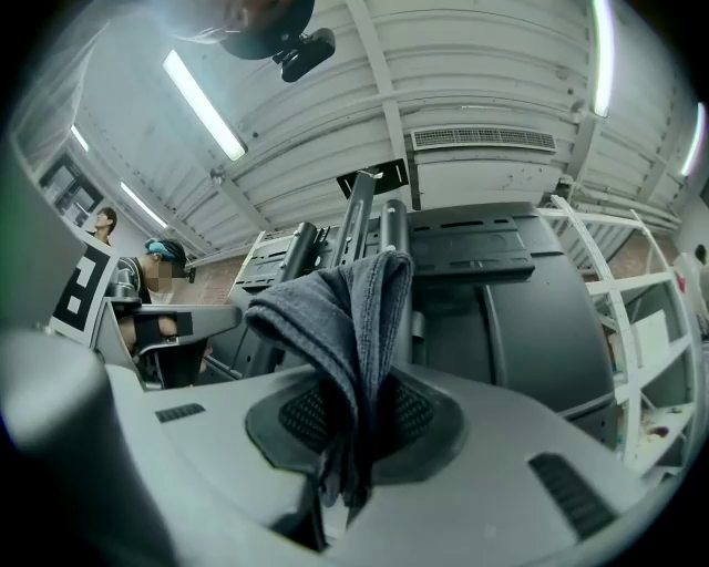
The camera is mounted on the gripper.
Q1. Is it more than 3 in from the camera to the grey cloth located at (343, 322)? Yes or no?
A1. yes

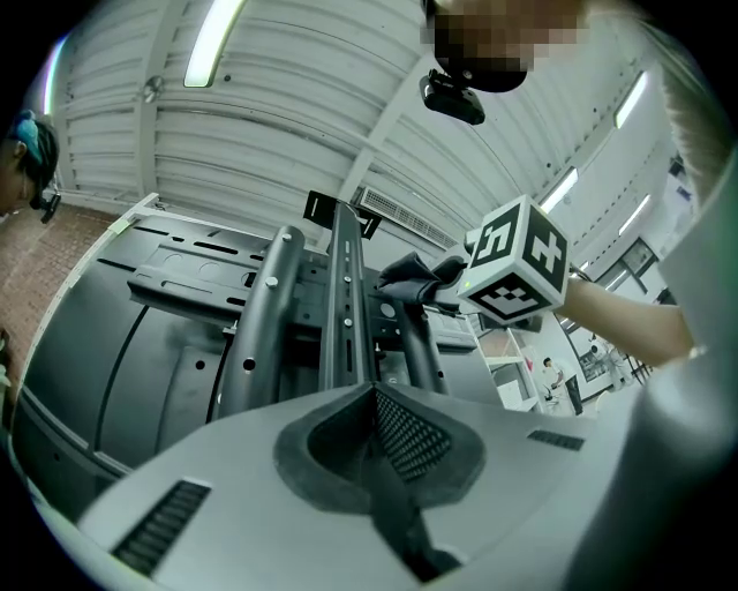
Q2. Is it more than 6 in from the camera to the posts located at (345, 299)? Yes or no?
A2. yes

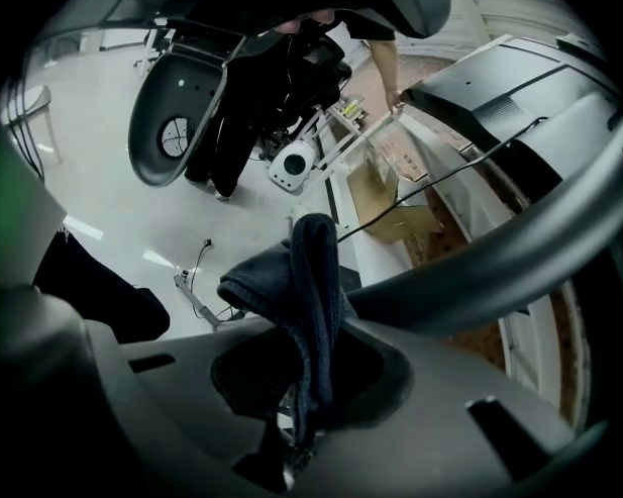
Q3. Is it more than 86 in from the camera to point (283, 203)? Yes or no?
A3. no

